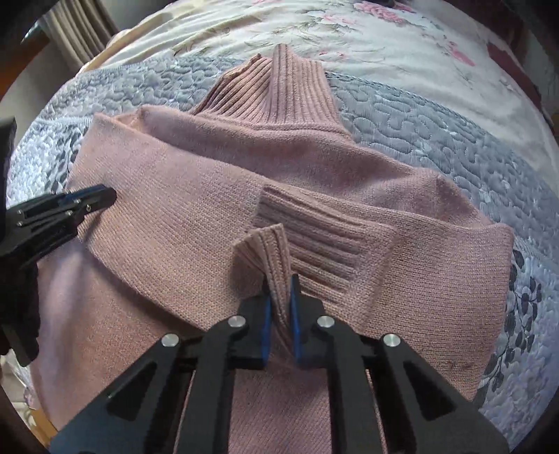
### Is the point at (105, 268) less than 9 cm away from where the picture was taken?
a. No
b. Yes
a

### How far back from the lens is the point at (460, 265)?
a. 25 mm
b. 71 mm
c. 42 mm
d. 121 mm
d

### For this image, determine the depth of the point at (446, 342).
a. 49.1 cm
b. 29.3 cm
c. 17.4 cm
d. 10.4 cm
d

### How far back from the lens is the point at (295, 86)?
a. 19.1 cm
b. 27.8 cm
a

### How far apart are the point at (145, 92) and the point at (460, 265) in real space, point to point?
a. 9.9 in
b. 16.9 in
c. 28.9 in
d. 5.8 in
b

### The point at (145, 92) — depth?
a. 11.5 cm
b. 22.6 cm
b

